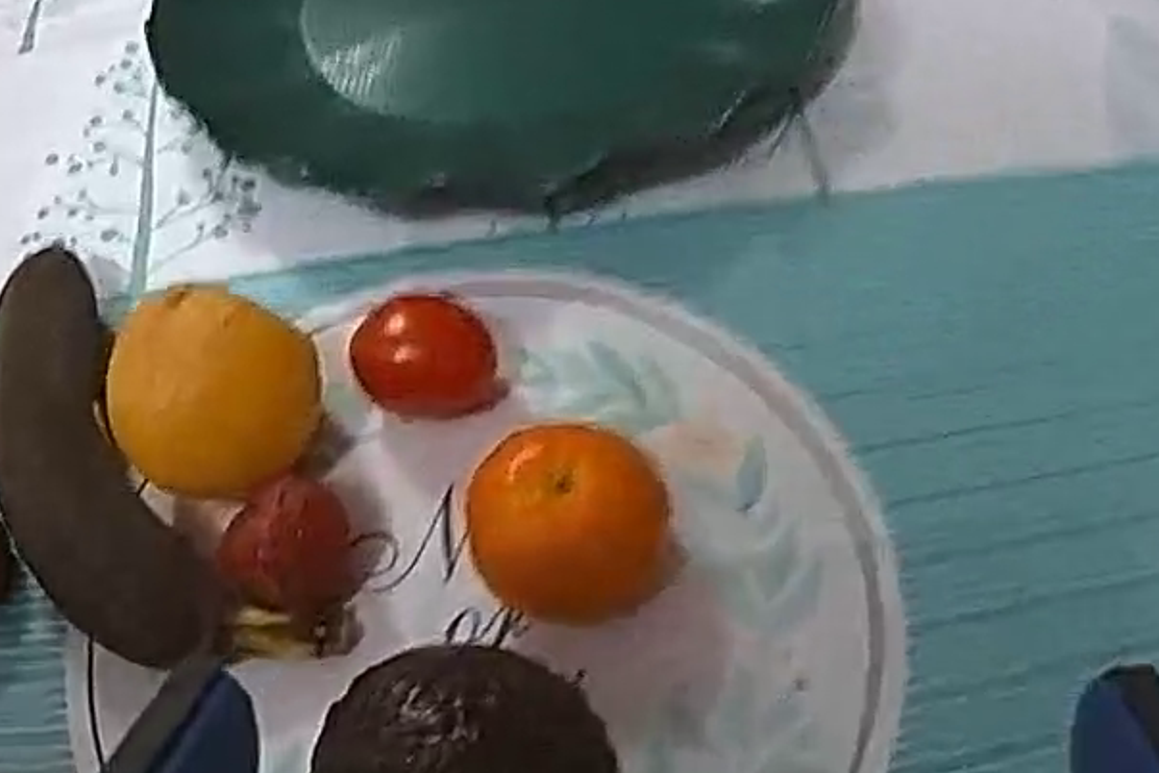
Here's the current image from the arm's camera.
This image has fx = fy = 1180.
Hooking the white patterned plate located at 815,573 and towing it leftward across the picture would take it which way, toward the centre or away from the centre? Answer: Toward the centre
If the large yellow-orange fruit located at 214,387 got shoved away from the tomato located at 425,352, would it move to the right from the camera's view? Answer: No
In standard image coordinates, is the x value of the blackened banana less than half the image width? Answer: Yes
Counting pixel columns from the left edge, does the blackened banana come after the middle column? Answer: No
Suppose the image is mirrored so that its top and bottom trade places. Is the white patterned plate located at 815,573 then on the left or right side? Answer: Right
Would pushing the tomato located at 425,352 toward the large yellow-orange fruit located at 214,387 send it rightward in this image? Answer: No
